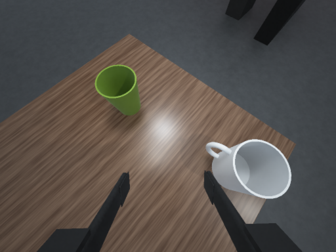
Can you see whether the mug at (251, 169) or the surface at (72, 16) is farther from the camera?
surface at (72, 16)
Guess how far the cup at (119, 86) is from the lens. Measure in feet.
1.0
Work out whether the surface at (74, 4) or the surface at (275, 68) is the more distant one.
surface at (74, 4)
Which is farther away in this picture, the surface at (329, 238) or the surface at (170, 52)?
surface at (170, 52)
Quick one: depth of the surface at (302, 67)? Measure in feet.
4.2
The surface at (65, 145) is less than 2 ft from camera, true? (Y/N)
Y
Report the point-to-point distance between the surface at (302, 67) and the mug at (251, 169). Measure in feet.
5.5
